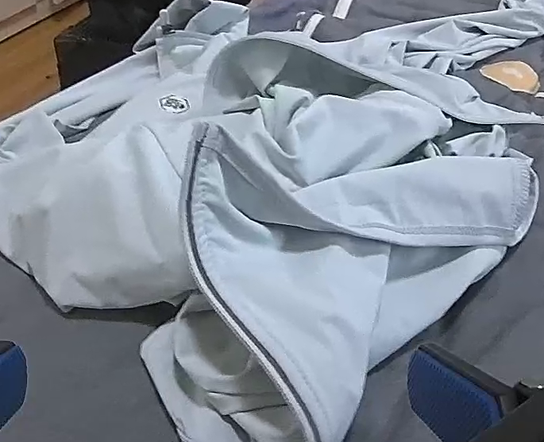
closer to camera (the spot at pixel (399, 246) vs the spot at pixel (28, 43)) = The spot at pixel (399, 246).
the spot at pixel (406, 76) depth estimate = 33.5cm.
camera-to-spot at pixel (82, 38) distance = 96.9cm.
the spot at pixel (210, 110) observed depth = 33.4cm.
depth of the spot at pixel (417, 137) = 28.8cm.
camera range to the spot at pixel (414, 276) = 27.0cm.
